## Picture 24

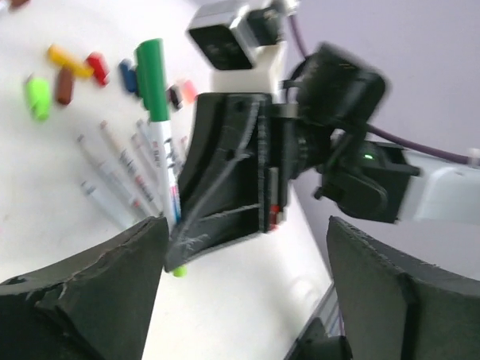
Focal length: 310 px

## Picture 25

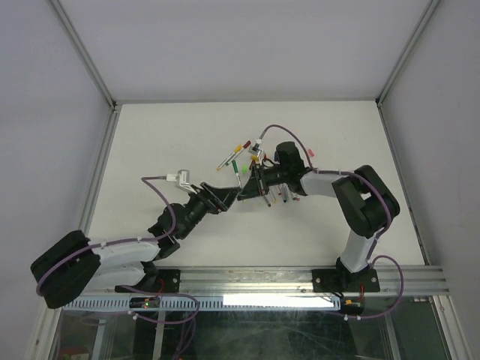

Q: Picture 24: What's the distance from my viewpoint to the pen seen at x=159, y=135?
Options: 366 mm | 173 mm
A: 173 mm
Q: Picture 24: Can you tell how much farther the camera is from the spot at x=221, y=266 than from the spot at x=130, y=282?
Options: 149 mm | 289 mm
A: 289 mm
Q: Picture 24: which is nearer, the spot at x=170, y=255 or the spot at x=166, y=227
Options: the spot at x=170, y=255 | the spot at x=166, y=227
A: the spot at x=166, y=227
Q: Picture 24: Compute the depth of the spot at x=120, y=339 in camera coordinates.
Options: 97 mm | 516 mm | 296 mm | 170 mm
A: 97 mm
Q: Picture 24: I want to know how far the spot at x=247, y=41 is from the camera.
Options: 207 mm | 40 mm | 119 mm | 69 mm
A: 207 mm
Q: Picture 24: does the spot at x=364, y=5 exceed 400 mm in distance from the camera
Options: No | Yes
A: Yes
